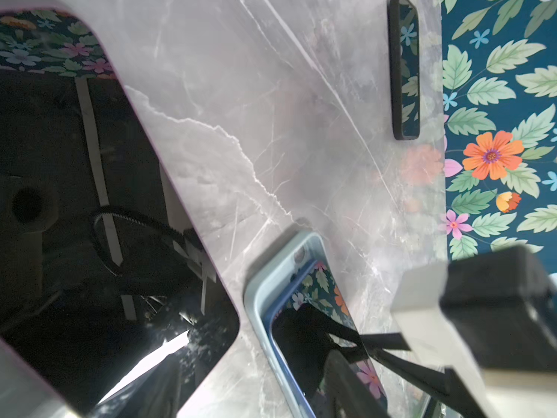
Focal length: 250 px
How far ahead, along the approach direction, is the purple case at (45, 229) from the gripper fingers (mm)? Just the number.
10
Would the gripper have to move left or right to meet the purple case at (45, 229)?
left
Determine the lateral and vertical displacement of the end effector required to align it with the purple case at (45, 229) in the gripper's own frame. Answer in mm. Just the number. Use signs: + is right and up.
[-67, 50]
